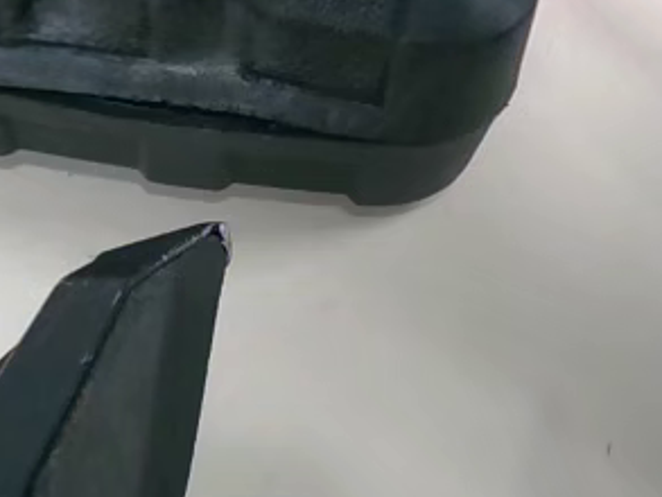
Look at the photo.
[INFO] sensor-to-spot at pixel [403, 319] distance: 17.2 centimetres
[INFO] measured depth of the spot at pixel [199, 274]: 9.4 centimetres
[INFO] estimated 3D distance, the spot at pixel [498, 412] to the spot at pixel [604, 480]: 2.2 centimetres
